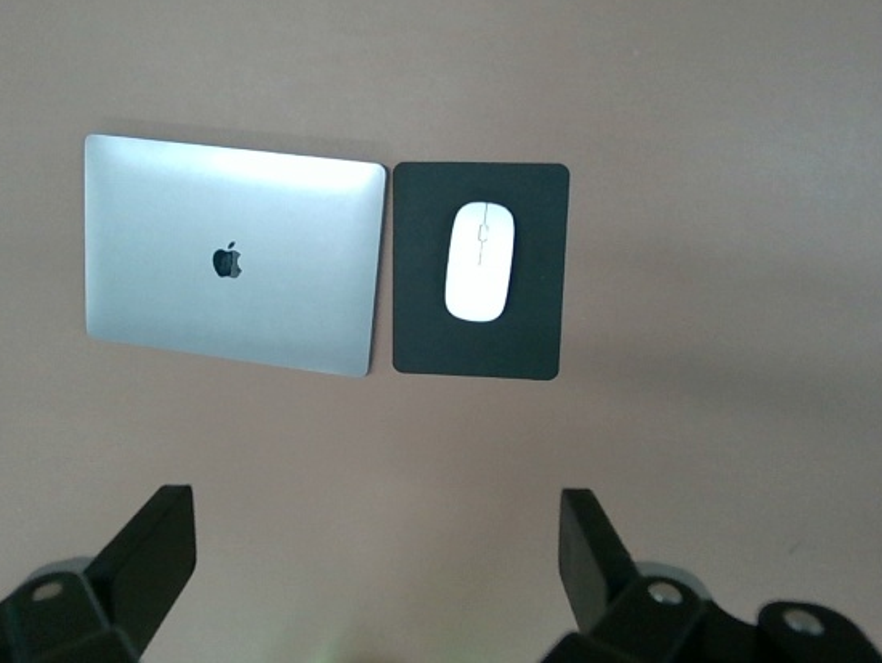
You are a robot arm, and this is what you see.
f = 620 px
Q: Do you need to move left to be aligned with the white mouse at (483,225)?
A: no
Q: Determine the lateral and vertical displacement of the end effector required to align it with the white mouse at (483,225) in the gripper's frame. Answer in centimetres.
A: 7.2 cm to the right and 8.0 cm up
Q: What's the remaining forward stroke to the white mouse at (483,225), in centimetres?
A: 41.9 cm
